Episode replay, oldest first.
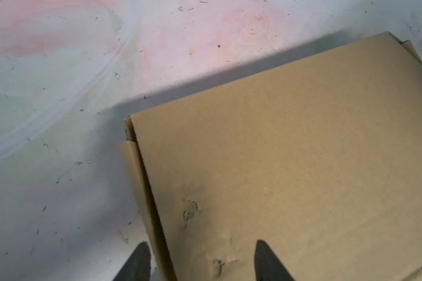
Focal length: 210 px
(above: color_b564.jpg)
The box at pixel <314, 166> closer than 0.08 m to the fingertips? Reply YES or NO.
NO
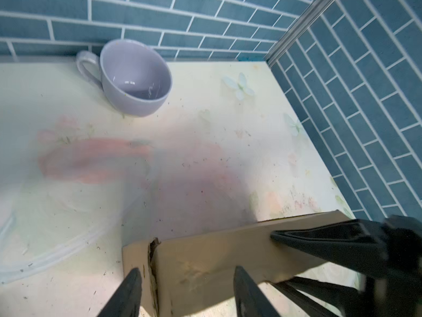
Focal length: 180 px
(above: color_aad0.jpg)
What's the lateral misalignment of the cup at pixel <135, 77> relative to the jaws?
About 0.096 m to the left, I think.
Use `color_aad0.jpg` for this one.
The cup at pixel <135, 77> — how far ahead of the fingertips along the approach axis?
Something like 0.339 m.
